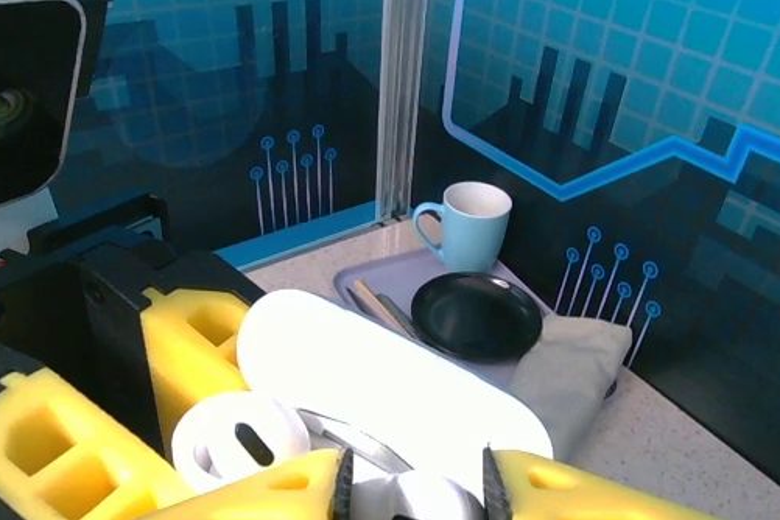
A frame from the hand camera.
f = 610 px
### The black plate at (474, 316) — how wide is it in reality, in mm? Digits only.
149

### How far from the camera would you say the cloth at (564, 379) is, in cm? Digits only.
61.5

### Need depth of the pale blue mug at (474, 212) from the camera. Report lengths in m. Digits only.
0.767

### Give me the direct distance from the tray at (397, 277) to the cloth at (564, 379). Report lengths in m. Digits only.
0.247

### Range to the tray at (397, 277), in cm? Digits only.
76.5

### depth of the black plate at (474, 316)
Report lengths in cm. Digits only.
71.2

